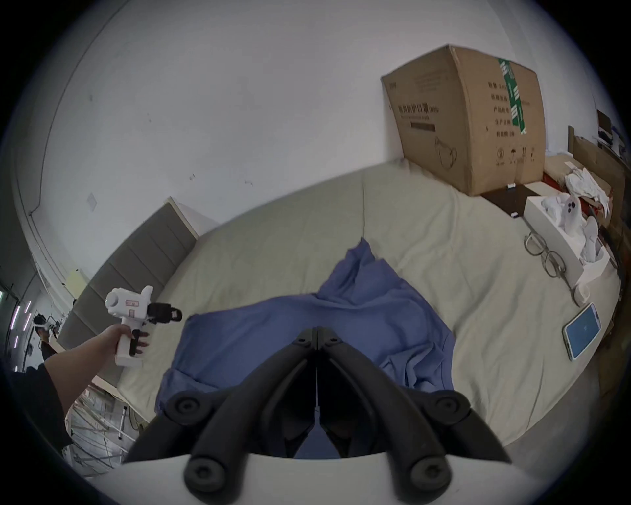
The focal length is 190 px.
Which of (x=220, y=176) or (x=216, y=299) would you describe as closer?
(x=216, y=299)

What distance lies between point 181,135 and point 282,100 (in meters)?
0.656

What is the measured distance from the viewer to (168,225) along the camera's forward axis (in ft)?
3.188

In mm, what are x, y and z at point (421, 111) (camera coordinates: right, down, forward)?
(429, -568, 529)

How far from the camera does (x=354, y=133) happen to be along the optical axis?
874 mm

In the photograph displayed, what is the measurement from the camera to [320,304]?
374 mm

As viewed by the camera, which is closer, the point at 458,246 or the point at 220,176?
the point at 458,246

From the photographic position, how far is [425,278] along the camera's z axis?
1.095 ft

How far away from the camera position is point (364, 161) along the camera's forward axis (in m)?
0.973

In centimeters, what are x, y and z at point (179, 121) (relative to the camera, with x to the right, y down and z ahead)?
(-82.1, -79.2, 73.9)

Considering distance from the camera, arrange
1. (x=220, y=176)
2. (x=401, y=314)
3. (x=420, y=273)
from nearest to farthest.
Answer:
(x=401, y=314)
(x=420, y=273)
(x=220, y=176)

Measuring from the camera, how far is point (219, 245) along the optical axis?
893mm

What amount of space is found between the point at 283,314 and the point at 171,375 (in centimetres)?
37.5

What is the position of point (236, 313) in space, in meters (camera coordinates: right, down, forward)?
(-0.205, 0.159, 0.445)

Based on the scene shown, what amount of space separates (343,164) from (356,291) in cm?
85.8

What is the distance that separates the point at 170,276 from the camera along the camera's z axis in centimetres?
89.9

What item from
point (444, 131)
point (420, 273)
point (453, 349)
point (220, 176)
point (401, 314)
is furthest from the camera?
point (220, 176)

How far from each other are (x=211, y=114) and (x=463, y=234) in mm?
1262

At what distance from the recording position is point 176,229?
3.407ft

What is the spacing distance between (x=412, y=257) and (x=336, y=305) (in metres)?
0.204

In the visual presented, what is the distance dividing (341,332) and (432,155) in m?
0.774

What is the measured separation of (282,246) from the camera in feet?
2.064
